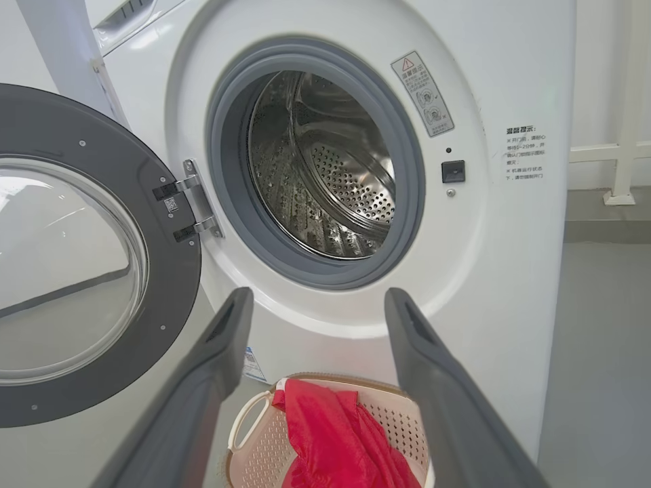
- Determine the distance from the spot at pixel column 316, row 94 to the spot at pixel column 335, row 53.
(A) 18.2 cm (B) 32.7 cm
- (B) 32.7 cm
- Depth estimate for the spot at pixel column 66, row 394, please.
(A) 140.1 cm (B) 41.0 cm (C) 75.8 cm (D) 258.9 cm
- (B) 41.0 cm
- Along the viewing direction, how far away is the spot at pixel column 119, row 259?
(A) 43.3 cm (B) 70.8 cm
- (A) 43.3 cm
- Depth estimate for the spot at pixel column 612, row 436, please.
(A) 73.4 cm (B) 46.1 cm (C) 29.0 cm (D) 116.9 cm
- (B) 46.1 cm
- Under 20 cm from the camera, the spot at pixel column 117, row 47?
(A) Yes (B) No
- (B) No
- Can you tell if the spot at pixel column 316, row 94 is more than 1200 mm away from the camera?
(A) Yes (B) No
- (B) No
